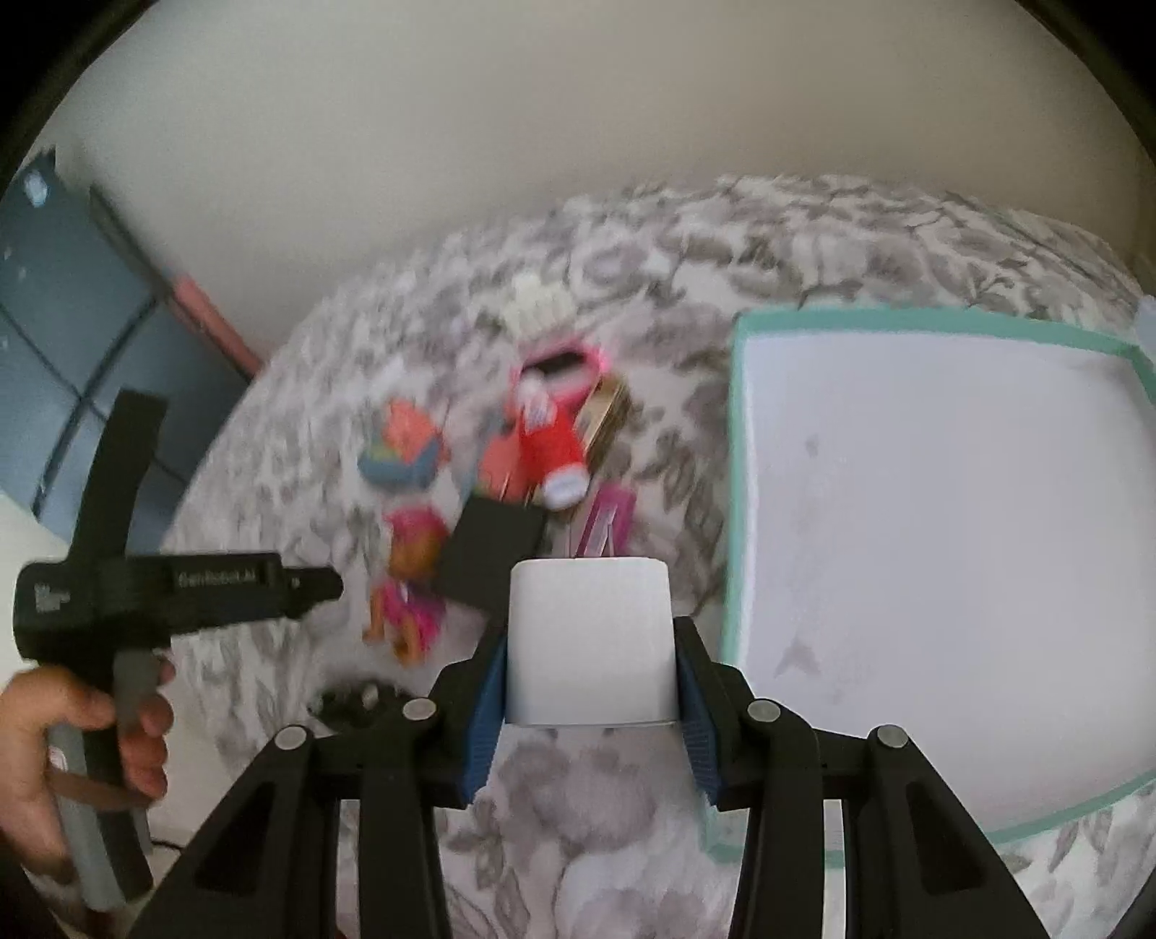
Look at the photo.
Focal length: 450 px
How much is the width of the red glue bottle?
1.0 in
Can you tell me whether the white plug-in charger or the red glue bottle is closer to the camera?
The white plug-in charger
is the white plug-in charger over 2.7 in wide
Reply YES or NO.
NO
